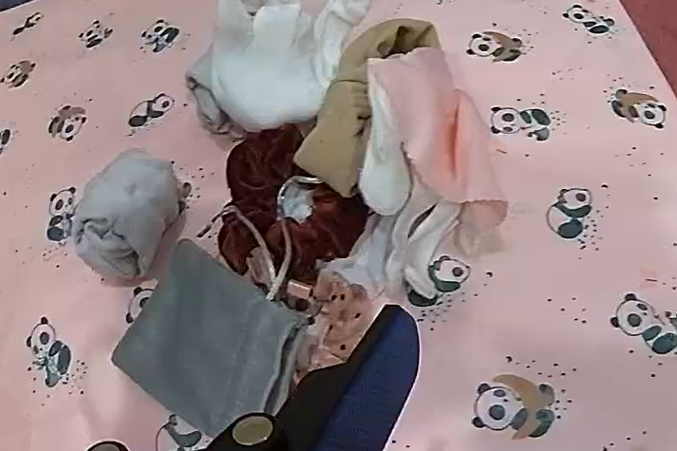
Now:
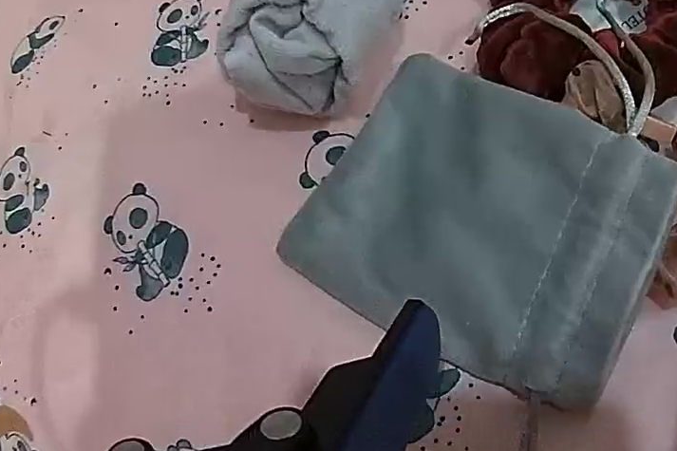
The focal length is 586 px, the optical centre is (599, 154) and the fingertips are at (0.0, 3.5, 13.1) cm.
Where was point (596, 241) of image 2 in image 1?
[247, 362]
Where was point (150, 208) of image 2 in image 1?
[50, 332]
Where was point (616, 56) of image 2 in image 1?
[273, 243]
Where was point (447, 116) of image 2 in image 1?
[192, 283]
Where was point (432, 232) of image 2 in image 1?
[183, 352]
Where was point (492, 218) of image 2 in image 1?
[205, 347]
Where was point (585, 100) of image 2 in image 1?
[255, 272]
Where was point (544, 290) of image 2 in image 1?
[228, 388]
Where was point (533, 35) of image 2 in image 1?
[234, 229]
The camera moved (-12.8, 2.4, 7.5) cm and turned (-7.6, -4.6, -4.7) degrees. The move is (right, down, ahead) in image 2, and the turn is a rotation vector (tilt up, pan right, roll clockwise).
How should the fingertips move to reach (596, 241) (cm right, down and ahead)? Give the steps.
Same point in image 1: (247, 362)
Lens distortion: too large to triangulate
Estimated depth ≈ 13.7 cm
Right of the camera = (x - centre x) × depth / focal length = (596 - 599) × 13.7 / 586 = -0.1 cm
Down from the camera = (y - centre y) × depth / focal length = (241 - 154) × 13.7 / 586 = 2.0 cm
Offset = (right, down, depth) - fingertips = (-0.1, 2.0, 13.7) - (0.0, 3.5, 13.1) = (-0.1, -1.5, 0.6) cm
Is that point where the fingertips would close? maybe
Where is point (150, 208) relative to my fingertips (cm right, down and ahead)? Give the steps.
Same point in image 1: (50, 332)
Lens distortion: too large to triangulate
Estimated depth ≈ 13.9 cm
Right of the camera ≈ -13.7 cm
Down from the camera ≈ 1.6 cm
Offset = (right, down, depth) - fingertips = (-13.7, 1.6, 13.9) - (0.0, 3.5, 13.1) = (-13.7, -1.9, 0.8) cm
Is that point where the fingertips would close? no
